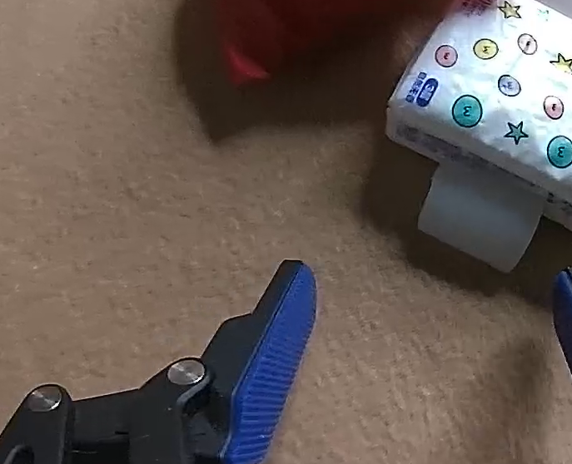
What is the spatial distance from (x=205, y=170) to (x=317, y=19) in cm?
5.3

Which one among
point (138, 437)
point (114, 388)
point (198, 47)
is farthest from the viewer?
point (198, 47)

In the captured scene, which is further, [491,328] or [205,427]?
[491,328]

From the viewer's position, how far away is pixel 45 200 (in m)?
0.151

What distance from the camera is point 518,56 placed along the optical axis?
0.373 feet

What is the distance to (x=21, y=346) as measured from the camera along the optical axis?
14.0 centimetres

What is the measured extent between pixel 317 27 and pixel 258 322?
0.262 feet

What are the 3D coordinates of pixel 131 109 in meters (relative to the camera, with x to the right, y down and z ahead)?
(-0.050, -0.036, 0.155)

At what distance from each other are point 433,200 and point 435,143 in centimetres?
1.4

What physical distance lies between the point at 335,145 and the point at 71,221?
0.084m

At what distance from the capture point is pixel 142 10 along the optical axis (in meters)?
0.166

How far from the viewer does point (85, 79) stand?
16.0cm

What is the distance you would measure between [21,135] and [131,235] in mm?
58

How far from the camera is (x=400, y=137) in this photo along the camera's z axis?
0.130 m

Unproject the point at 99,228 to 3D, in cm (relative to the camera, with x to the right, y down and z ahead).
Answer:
(-5.6, 0.1, 14.6)

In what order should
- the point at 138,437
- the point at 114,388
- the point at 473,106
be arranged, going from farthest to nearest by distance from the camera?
the point at 114,388 → the point at 473,106 → the point at 138,437

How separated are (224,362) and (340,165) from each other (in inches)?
2.83

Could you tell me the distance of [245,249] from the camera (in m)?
0.140

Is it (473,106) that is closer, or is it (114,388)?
(473,106)

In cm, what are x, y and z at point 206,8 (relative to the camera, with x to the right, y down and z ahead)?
(-3.0, -7.3, 16.2)

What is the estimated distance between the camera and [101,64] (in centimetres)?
16.1

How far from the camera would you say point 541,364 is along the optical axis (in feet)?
0.399
